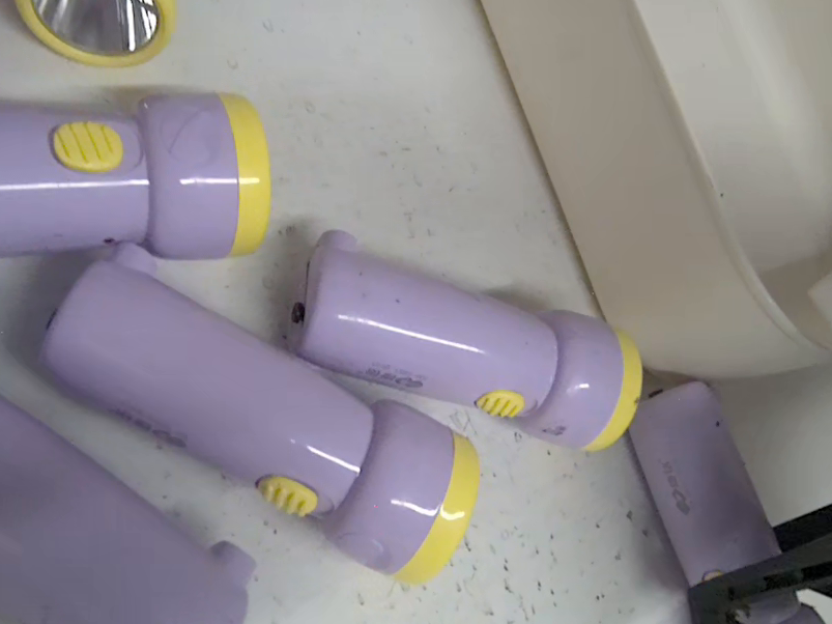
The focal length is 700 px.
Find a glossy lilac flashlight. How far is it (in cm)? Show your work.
Location: (424, 337)
Opposite edges: (450, 400), (485, 295)
Size in pixels = sqrt((485 - 450)^2 + (400 - 295)^2) = 111 px
Physical size ≈ 3.4 cm
Depth = focal length * physical size / size in pixels = 700 * 3.4 / 111 = 21.4 cm
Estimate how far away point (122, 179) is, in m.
0.182
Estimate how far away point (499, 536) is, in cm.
25.3
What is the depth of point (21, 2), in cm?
20.2
